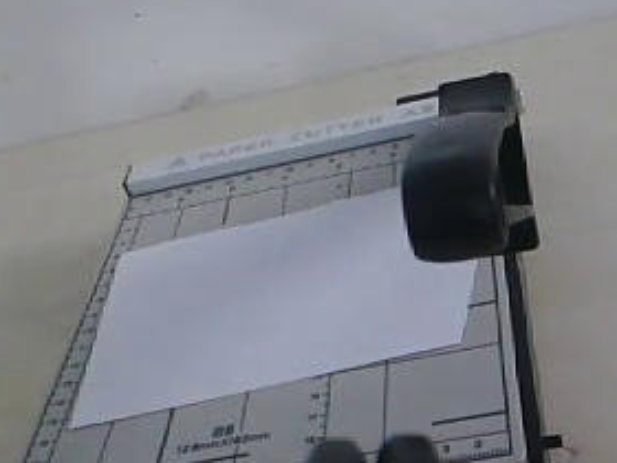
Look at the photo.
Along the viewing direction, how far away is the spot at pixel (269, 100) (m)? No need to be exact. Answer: 0.67m
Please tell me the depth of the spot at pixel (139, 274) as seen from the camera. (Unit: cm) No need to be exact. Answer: 47cm
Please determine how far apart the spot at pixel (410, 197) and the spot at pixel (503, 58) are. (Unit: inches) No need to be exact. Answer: 18in
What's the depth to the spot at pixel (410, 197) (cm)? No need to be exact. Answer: 20cm
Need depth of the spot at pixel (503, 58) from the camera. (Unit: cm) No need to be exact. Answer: 62cm
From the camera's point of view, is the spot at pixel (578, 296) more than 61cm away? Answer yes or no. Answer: no
